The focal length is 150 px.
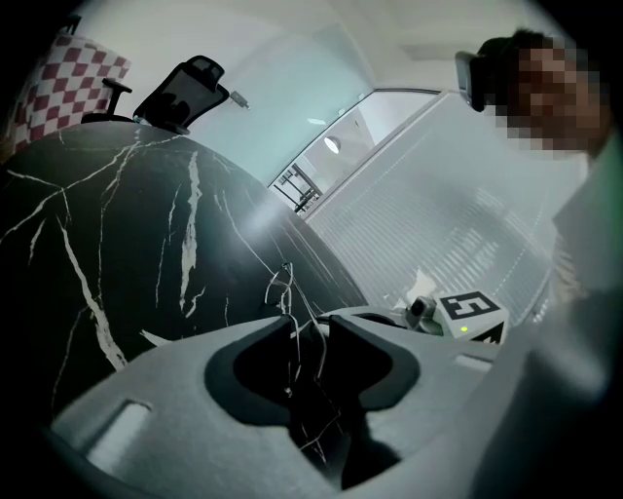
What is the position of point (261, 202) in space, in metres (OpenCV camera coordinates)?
(-0.139, -0.124, 0.391)

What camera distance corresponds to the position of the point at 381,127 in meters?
1.632

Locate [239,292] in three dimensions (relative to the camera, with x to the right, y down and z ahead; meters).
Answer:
(-0.071, 0.047, 0.135)

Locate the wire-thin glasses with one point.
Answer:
(283, 289)

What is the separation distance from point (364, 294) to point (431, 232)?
1.277 ft

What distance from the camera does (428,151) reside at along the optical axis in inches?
24.71

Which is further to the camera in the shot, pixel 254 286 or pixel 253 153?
pixel 253 153

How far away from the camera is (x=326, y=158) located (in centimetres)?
299.1

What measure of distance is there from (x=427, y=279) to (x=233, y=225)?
2.092 feet

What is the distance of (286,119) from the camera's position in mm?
1215

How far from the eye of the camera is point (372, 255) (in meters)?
0.628

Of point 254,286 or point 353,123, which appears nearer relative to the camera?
point 254,286

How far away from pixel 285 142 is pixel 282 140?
3.9 cm

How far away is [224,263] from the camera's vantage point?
0.145 meters

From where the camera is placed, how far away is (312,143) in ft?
4.941

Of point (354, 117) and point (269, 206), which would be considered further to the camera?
point (354, 117)

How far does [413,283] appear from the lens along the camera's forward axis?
1.618 feet

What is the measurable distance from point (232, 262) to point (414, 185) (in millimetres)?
837
